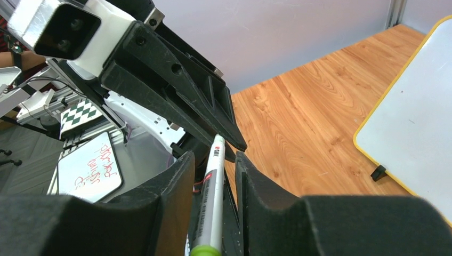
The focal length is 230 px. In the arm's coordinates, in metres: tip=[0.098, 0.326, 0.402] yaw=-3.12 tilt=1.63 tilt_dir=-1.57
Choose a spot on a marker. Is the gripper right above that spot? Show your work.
Marker: at (212, 209)
Where the gripper would land: (214, 156)
Offset right in the picture ≈ 0.010 m
Offset up in the picture ≈ -0.049 m
Picture right, in the arm's axes = (cos(yaw), sin(yaw)) = (cos(-3.12), sin(-3.12)) = (-1.000, -0.022)
Picture up, in the arm's axes = (-sin(yaw), cos(yaw)) = (0.022, -1.000)
Move = offset right · picture right + offset up · picture up = 0.010 · (-1.000, -0.022) + (-0.049) · (0.022, -1.000) = (-0.011, 0.049) m
New position = tip + move = (0.098, 0.326) + (-0.011, 0.049) = (0.087, 0.375) m
Distance to move = √((-0.011)² + 0.049²) = 0.050 m
Lined up (within 0.02 m)? 0.050 ≥ 0.02, so no
